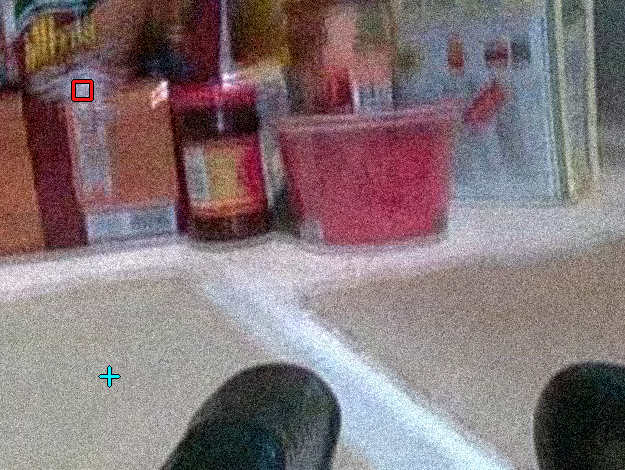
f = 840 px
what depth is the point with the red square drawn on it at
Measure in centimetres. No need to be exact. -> 61 centimeters
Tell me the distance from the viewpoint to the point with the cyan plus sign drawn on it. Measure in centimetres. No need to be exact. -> 35 centimeters
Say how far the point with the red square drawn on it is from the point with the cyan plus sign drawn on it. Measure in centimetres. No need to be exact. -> 32 centimeters
